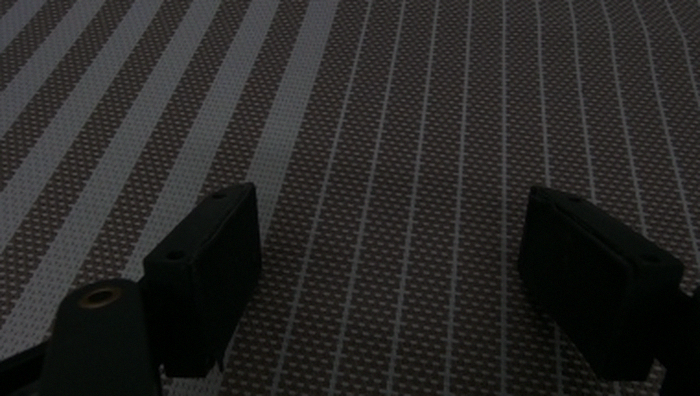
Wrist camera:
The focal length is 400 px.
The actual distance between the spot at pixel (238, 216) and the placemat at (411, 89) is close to 3.1 inches.
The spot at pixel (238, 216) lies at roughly 3.1 inches from the camera.
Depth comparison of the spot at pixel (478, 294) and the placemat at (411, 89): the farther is the placemat at (411, 89).
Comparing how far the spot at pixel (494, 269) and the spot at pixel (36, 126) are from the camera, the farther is the spot at pixel (36, 126).
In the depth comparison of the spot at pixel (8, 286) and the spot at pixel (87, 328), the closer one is the spot at pixel (87, 328).
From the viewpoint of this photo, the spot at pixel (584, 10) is 6.0 inches away.
